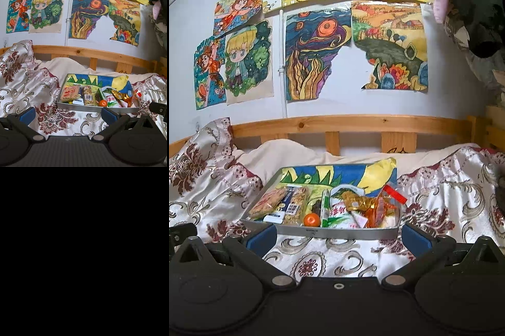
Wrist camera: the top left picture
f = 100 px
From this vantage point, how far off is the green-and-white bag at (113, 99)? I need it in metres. From where the picture was taken, the green-and-white bag at (113, 99) is about 0.411 metres away.
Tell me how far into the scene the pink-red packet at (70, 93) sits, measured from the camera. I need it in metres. From the viewpoint of this photo, the pink-red packet at (70, 93) is 0.428 metres away.
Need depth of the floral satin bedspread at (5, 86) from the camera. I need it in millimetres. Along the camera's viewing axis, the floral satin bedspread at (5, 86) is 379 millimetres out.
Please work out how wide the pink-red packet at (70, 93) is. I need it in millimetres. To fit around the pink-red packet at (70, 93), the fingers should spread 77 millimetres.
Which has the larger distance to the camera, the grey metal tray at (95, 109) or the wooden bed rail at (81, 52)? When the grey metal tray at (95, 109) and the wooden bed rail at (81, 52) are compared by camera distance, the farther is the wooden bed rail.
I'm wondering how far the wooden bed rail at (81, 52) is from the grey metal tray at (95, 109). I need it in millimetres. The wooden bed rail at (81, 52) lies at a distance from the grey metal tray at (95, 109) of about 395 millimetres.
